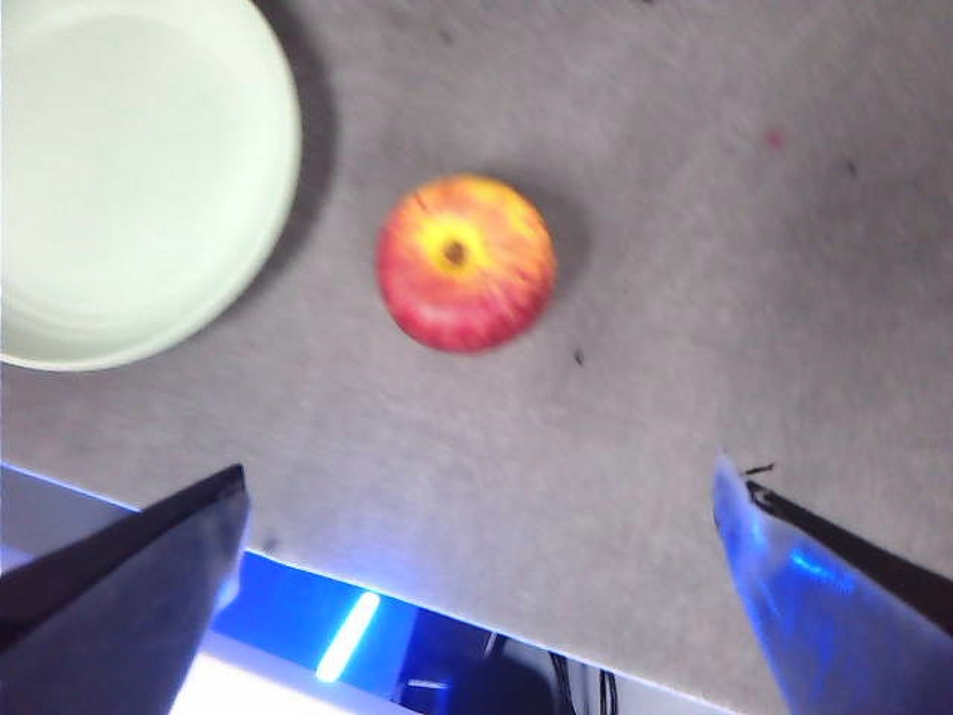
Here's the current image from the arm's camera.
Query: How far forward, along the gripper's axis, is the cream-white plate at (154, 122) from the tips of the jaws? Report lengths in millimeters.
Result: 220 millimeters
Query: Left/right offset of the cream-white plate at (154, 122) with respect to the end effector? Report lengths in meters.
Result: left: 0.156 meters
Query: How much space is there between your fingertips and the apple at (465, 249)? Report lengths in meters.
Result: 0.134 meters
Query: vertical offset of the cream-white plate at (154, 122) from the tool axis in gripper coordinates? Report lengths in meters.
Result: up: 0.060 meters
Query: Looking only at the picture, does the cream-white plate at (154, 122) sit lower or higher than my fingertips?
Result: higher
